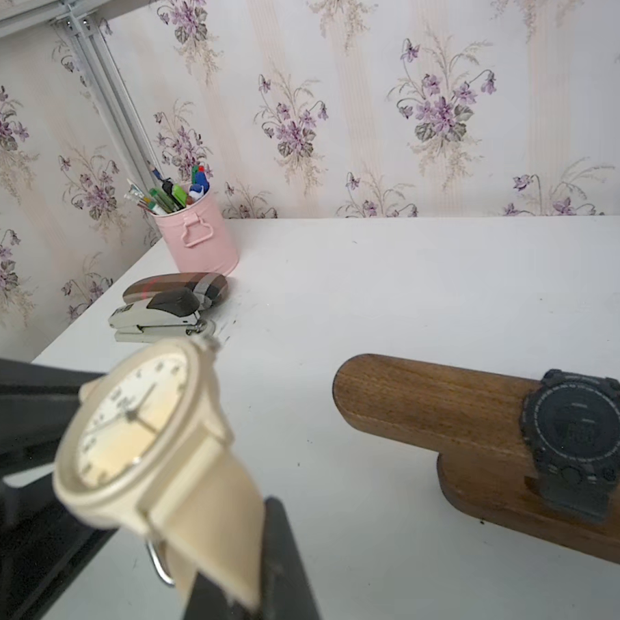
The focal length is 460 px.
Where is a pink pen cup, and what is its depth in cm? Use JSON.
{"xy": [193, 229], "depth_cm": 61.7}
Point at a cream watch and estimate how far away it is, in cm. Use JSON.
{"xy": [152, 474], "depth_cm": 7.4}
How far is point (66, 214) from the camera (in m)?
0.773
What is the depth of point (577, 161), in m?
0.516
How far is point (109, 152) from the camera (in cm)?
83.2
